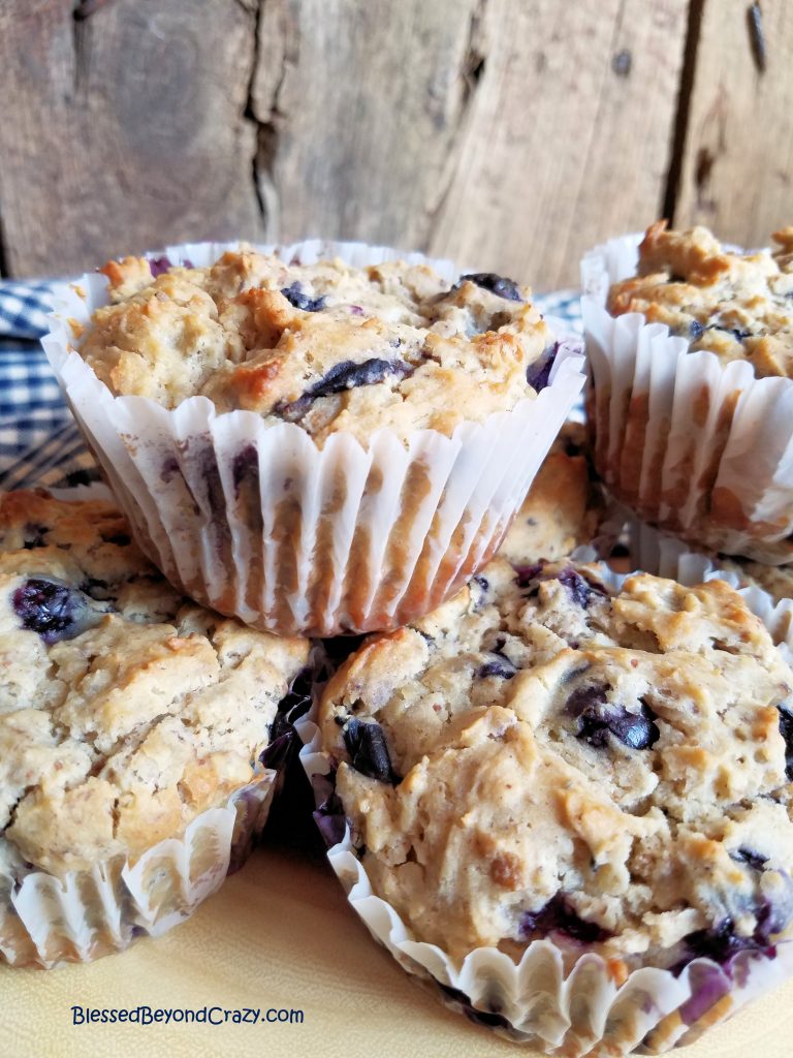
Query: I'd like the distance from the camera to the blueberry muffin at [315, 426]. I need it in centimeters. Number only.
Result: 17.7
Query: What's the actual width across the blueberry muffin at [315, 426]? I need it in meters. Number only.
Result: 0.066
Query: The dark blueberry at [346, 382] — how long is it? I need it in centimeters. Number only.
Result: 1.8
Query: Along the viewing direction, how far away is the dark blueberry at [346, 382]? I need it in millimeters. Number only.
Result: 179
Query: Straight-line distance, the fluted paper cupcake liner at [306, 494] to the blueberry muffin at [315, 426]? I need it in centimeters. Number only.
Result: 0.9
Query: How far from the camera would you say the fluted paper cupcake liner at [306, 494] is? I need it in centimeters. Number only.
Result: 18.0
